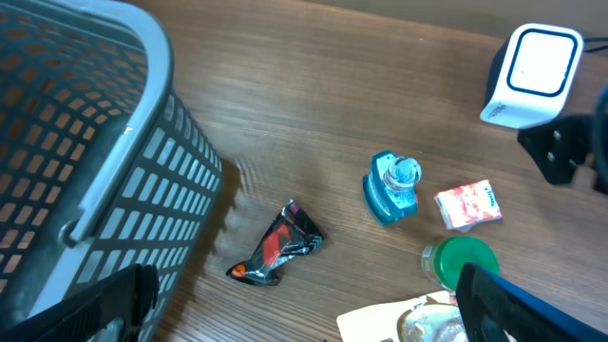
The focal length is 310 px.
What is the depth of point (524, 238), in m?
0.430
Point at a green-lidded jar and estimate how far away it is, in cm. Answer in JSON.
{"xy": [457, 251], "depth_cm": 35.7}
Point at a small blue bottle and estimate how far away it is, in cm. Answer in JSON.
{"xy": [391, 180], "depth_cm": 29.7}
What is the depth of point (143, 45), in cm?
23.1
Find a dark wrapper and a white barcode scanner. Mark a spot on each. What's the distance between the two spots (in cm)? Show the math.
Dark wrapper: pixel (292, 237), depth: about 44.3 cm
White barcode scanner: pixel (535, 63), depth: about 41.5 cm
Gap across the image: about 41.2 cm
Depth gap = 44.3 - 41.5 = 2.8 cm
Straight-line distance = sqrt(gap across the image^2 + depth gap^2) = sqrt(41.2^2 + 2.8^2) = 41.3 cm
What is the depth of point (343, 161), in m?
0.485
